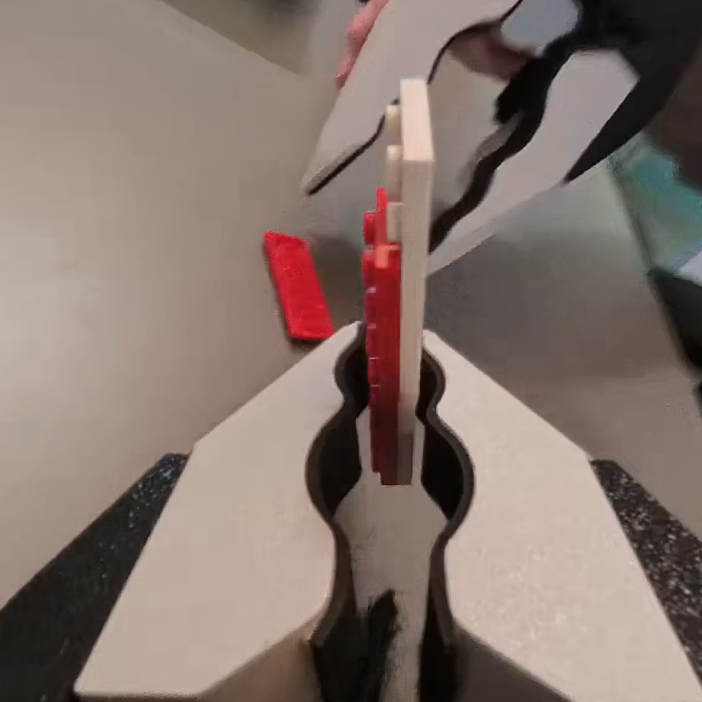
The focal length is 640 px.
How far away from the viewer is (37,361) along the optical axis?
0.556 feet

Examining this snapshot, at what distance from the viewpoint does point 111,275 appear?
0.654 ft

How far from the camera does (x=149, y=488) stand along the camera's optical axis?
9.0 centimetres

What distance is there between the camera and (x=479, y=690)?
0.220 feet

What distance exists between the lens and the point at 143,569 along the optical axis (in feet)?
0.253

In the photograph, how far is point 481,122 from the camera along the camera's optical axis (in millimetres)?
425

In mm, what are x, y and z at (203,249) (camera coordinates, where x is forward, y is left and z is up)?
(225, 49, 34)

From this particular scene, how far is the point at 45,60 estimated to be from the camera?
251mm

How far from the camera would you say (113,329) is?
0.186 meters

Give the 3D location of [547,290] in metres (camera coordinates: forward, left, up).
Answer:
(0.325, -0.101, 0.030)

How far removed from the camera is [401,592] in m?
0.173
